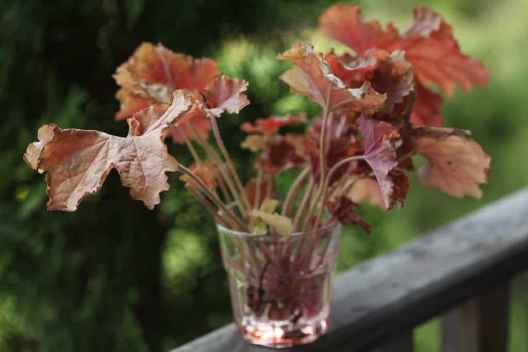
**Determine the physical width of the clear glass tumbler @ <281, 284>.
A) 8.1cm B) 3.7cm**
A) 8.1cm

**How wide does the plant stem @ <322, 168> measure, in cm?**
0.4cm

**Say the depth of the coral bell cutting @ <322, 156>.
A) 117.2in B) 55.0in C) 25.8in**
C) 25.8in

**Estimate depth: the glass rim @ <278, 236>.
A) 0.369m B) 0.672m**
B) 0.672m

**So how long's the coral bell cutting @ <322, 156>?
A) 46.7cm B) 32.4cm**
B) 32.4cm

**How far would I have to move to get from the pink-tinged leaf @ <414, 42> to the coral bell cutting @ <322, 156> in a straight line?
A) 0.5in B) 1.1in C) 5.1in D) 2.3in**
C) 5.1in

